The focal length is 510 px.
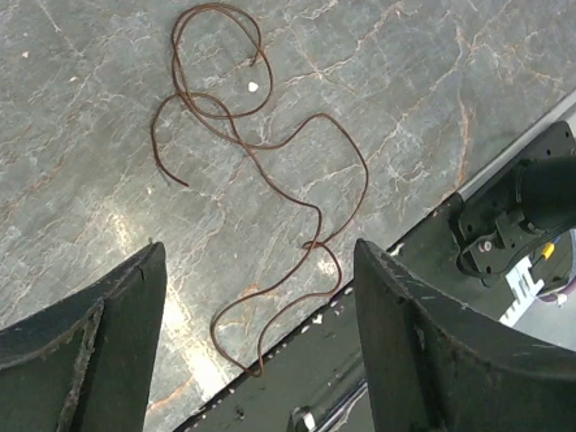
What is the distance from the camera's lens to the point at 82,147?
0.882 feet

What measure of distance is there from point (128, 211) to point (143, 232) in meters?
0.015

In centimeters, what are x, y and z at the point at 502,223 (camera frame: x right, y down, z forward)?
(17.7, 0.6, 43.0)

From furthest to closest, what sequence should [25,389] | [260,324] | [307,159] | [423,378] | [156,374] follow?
[307,159] → [260,324] → [156,374] → [423,378] → [25,389]

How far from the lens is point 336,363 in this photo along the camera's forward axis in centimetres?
35.0

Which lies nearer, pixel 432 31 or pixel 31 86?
pixel 31 86

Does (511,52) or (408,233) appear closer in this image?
(408,233)

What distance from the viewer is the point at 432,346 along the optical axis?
0.083m

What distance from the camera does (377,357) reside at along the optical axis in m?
0.119

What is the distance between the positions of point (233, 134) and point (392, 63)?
156 mm

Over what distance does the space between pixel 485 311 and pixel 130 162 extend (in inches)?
12.27

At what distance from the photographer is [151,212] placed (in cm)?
28.8

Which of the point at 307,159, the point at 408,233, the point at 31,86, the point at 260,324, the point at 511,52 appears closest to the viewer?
the point at 31,86

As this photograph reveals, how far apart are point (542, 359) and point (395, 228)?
324mm

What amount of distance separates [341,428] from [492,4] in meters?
0.395

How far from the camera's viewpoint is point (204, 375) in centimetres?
30.0

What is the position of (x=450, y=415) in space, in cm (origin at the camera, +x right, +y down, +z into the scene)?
(2.3, 2.9, 7.5)

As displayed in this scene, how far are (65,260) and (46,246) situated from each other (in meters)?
0.012

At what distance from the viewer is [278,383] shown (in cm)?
32.5

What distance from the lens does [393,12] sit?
40.3cm

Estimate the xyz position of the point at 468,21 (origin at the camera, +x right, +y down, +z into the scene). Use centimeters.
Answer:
(16.2, -17.4, 45.3)

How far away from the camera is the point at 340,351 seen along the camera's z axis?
352mm

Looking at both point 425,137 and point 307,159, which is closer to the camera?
point 307,159
